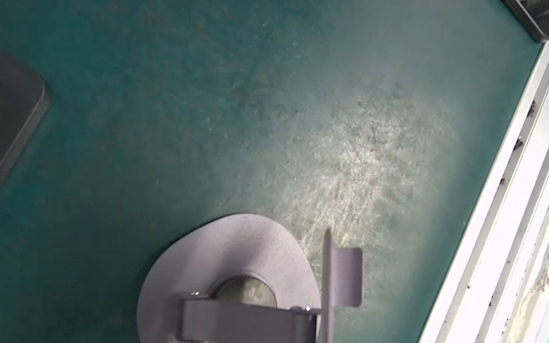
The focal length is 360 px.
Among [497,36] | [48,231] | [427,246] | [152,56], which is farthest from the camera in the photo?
[497,36]

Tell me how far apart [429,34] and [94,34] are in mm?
182

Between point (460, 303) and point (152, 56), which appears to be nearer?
point (152, 56)

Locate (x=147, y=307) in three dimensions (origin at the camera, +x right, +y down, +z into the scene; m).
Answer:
(-0.054, 0.056, 0.159)

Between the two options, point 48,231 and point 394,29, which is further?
point 394,29

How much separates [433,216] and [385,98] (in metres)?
0.072

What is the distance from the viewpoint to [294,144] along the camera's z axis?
0.189m

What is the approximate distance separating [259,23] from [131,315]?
0.467 feet

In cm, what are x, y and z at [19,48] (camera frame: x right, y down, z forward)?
(-9.9, -4.4, 16.2)

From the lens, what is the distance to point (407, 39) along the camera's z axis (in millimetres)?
218

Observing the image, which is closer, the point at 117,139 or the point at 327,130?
the point at 117,139

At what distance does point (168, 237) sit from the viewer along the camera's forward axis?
6.58 inches

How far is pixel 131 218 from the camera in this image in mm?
164

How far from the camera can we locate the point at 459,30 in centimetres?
23.1

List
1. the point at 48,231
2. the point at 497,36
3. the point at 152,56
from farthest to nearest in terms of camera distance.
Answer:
the point at 497,36 > the point at 152,56 > the point at 48,231

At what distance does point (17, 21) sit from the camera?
0.163 metres

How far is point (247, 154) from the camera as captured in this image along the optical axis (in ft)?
0.597

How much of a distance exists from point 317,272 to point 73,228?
0.361ft

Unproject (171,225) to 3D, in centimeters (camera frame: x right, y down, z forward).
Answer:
(-4.6, 2.4, 16.8)

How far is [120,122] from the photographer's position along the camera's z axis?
169 mm

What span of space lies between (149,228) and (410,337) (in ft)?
0.500

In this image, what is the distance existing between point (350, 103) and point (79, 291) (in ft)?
0.505

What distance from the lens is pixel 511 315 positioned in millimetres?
219
